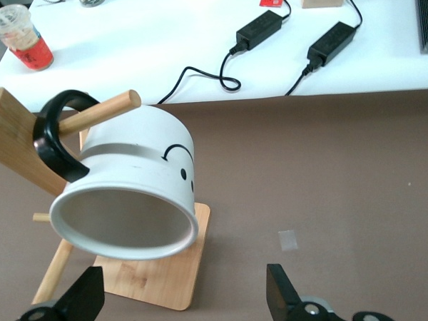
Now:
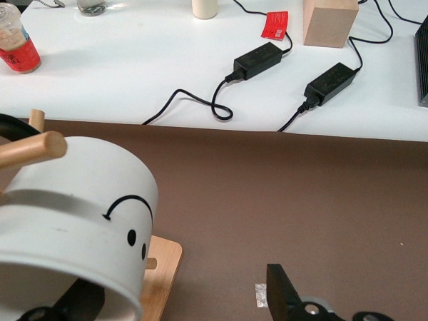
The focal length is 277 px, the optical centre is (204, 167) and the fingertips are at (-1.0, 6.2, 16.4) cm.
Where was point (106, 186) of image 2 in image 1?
[159, 138]
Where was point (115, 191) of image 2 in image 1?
[166, 141]
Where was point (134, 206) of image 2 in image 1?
[181, 152]
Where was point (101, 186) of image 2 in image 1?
[156, 138]
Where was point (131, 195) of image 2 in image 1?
[177, 144]
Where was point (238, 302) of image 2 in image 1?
[265, 248]
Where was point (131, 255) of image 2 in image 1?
[185, 186]
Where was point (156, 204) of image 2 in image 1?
[193, 154]
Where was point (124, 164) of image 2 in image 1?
[168, 122]
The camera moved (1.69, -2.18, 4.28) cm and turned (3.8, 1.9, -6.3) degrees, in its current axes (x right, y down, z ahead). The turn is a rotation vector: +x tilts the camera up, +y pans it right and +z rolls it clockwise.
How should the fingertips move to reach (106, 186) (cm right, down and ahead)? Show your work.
Match in image 1: (159, 138)
Lens distortion: small
Corrected for the turn = (159, 138) rotated by (-3.8, -1.9, 6.3) degrees = (152, 151)
Disparity in x = 152 - 106 = 46 px
Pixels from centre = 152 - 204 = -52 px
Depth = (focal length * move right - pixels from centre * move ahead) / disparity = (277 * 1.69 - (-52) * 4.28) / 46 = (468.13 - (-222.56)) / 46 = 690.69 / 46 = 15.0 cm
Right of the camera = (x - centre x) * depth / focal length = (106 - 204) * 15.0 / 277 = -5.3 cm
Down from the camera = (y - centre y) * depth / focal length = (186 - 167) * 15.0 / 277 = 1.0 cm
Offset = (right, down, depth) - fingertips = (-5.3, 1.0, 15.0) - (-1.0, 6.2, 16.4) = (-4.3, -5.2, -1.4) cm
If I closed now, would that point be between the fingertips? no
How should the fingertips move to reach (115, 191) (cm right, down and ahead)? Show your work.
Match in image 1: (166, 141)
Lens distortion: small
Corrected for the turn = (166, 141) rotated by (-3.8, -1.9, 6.3) degrees = (159, 155)
Disparity in x = 159 - 115 = 44 px
Pixels from centre = 159 - 204 = -45 px
Depth = (focal length * move right - pixels from centre * move ahead) / disparity = (277 * 1.69 - (-45) * 4.28) / 44 = (468.13 - (-192.6)) / 44 = 660.73 / 44 = 15.0 cm
Right of the camera = (x - centre x) * depth / focal length = (115 - 204) * 15.0 / 277 = -4.8 cm
Down from the camera = (y - centre y) * depth / focal length = (191 - 167) * 15.0 / 277 = 1.3 cm
Offset = (right, down, depth) - fingertips = (-4.8, 1.3, 15.0) - (-1.0, 6.2, 16.4) = (-3.8, -4.9, -1.4) cm
If I closed now, would that point be between the fingertips? no
